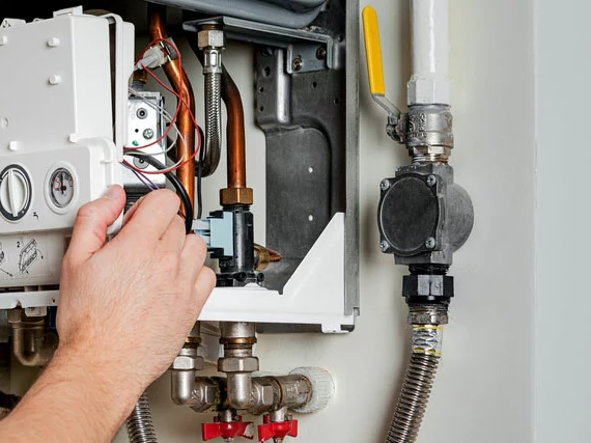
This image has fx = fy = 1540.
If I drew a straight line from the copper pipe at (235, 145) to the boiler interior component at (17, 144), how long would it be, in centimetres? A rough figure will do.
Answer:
21cm or so.
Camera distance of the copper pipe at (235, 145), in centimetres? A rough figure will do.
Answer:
About 125cm.
